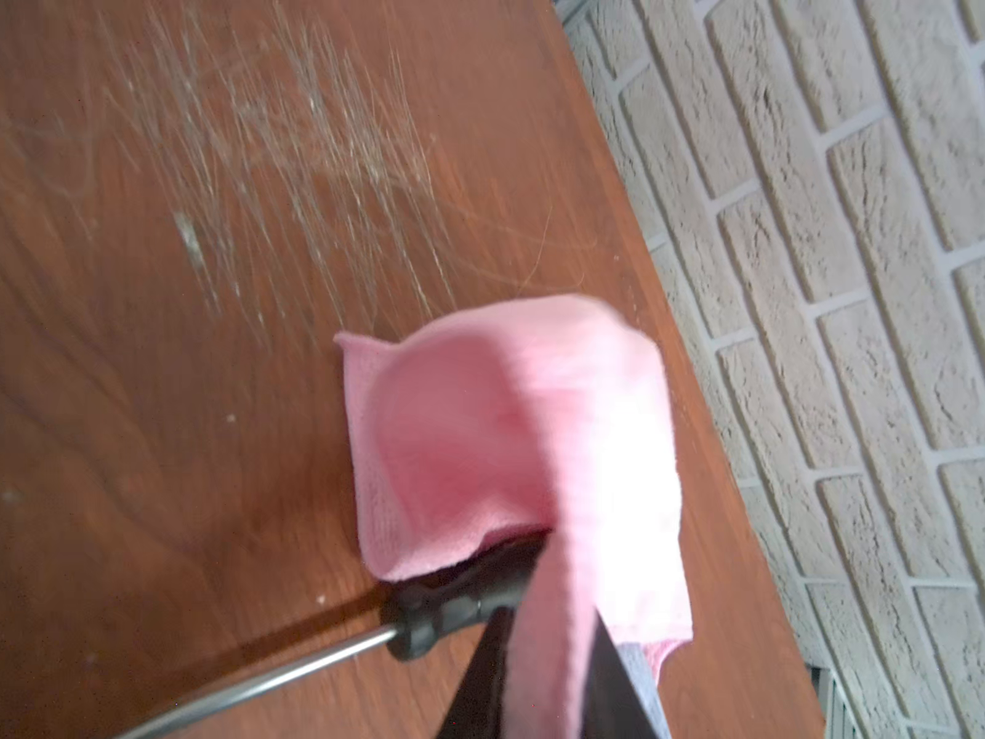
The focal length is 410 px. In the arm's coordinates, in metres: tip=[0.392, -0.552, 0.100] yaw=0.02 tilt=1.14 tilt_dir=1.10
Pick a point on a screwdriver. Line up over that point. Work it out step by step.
Screwdriver: at (414, 613)
Going straight down, the gripper lands at: (410, 602)
Offset right in the picture ≈ 0.001 m
Offset up in the picture ≈ -0.003 m
Picture right, in the arm's axes = (cos(yaw), sin(yaw)) = (cos(0.02), sin(0.02)) = (1.000, 0.020)
Picture up, in the arm's axes = (-sin(yaw), cos(yaw)) = (-0.020, 1.000)
Move = offset right * picture right + offset up * picture up = 0.001 * (1.000, 0.020) + (-0.003) * (-0.020, 1.000) = (0.001, -0.003) m
New position = tip + move = (0.392, -0.552) + (0.001, -0.003) = (0.393, -0.555) m
Distance to move = sqrt(0.001^2 + (-0.003)^2) = 0.003 m
Already lined up (within 0.02 m)? 0.003 < 0.02, so yes
